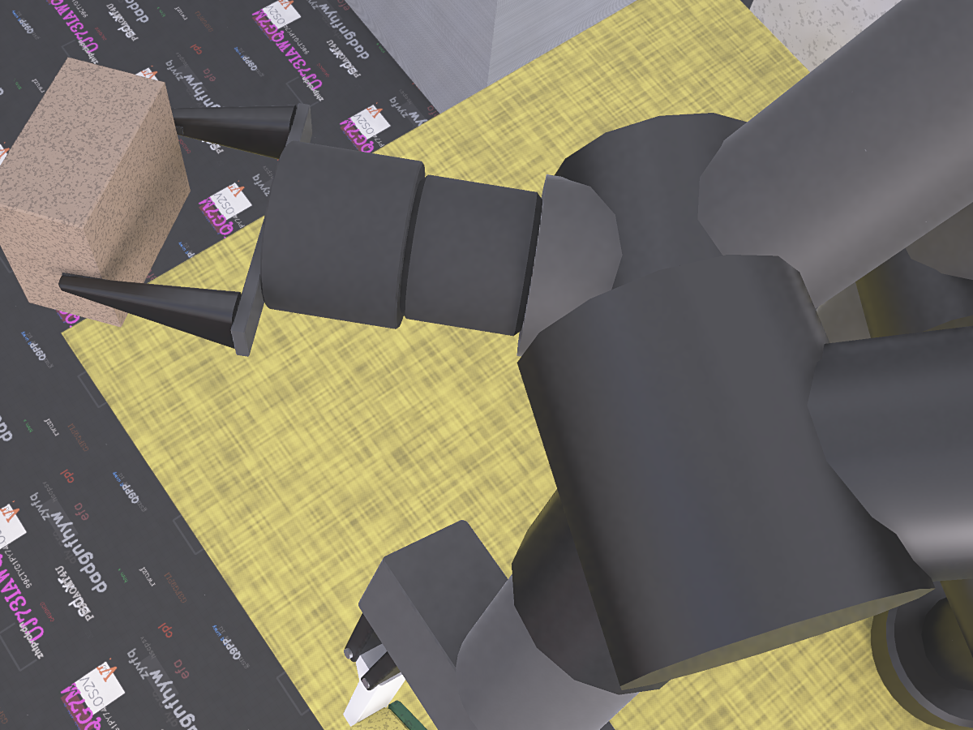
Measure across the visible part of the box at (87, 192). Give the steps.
Actual size ≈ 11.9 cm
Edge pixels: (31, 303), (145, 78)
Size in pixels = √((145 - 31)² + (303 - 78)²) = 252 px
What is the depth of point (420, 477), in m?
0.82
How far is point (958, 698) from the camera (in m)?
0.75
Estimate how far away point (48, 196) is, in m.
0.47
